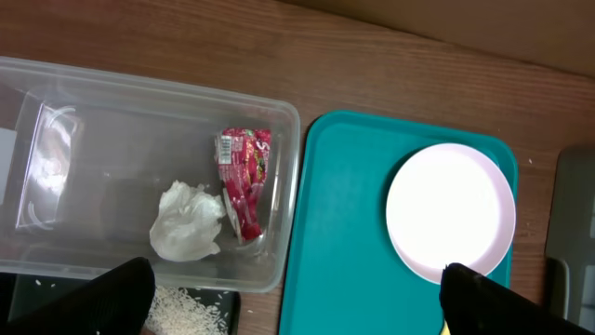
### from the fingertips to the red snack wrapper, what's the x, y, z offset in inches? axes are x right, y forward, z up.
(-2.6, 10.7, 2.4)

